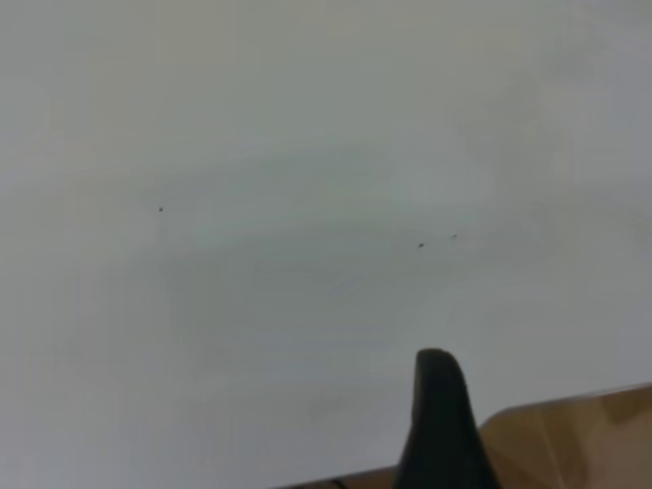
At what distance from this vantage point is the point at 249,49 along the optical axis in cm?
57.2

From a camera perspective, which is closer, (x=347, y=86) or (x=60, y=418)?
(x=60, y=418)

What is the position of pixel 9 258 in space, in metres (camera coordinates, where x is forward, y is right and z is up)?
(0.492, -0.252, -0.005)

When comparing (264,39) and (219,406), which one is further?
(264,39)

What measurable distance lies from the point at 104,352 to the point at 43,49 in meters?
0.298

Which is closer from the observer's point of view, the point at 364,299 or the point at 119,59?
the point at 364,299

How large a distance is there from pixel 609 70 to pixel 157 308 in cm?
44.0

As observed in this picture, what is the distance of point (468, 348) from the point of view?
460mm

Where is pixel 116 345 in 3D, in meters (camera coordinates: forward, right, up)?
(0.463, -0.159, -0.069)

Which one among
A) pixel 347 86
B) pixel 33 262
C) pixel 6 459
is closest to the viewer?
pixel 6 459

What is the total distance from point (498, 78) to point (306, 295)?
0.867 feet

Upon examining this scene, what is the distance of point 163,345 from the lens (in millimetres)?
463

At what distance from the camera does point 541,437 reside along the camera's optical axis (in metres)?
0.439

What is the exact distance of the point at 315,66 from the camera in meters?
0.565

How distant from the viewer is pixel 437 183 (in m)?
0.516

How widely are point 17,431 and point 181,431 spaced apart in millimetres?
115

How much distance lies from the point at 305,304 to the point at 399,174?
137mm

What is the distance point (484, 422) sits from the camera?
440mm

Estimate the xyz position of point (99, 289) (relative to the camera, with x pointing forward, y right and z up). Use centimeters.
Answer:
(48.1, -17.9, -2.9)

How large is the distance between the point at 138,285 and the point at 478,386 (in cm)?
26.6

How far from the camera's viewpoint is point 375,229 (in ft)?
1.639

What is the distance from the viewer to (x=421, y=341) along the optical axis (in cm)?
46.2

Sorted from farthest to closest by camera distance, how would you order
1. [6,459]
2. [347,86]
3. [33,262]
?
[347,86] > [33,262] > [6,459]
